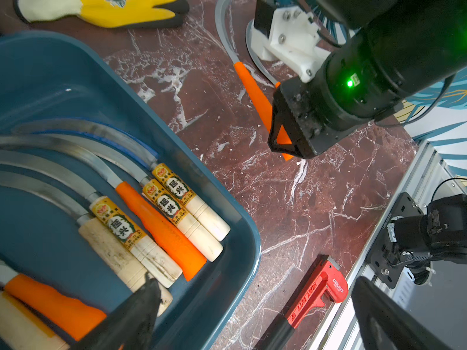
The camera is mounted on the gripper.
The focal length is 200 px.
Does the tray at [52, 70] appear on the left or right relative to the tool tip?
left

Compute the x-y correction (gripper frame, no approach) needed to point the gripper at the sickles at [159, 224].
left by 12.2 cm, down by 7.6 cm

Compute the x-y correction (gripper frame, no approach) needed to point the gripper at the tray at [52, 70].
left by 24.8 cm, up by 8.7 cm

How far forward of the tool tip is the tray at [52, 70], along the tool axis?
20.5 cm

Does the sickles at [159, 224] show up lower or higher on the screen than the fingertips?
higher

